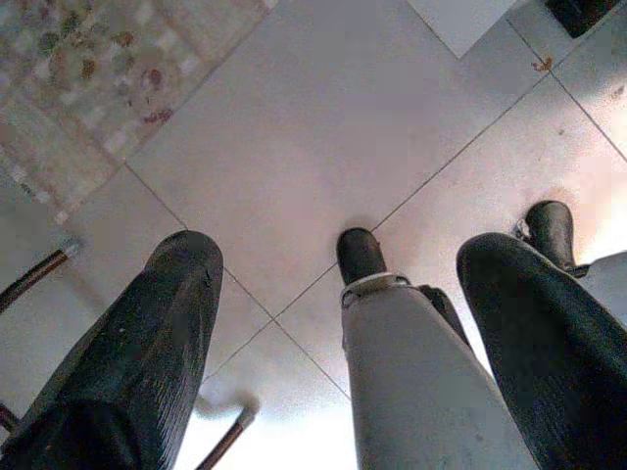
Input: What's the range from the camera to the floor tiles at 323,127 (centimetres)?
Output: 60.3 centimetres
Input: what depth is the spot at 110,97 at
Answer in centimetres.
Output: 61.3 centimetres
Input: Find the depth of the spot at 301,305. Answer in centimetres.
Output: 64.4 centimetres
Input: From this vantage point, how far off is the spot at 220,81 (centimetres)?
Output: 60.2 centimetres
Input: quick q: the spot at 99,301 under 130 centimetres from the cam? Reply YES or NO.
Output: YES
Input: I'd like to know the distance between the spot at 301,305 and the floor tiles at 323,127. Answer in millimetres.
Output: 283 millimetres
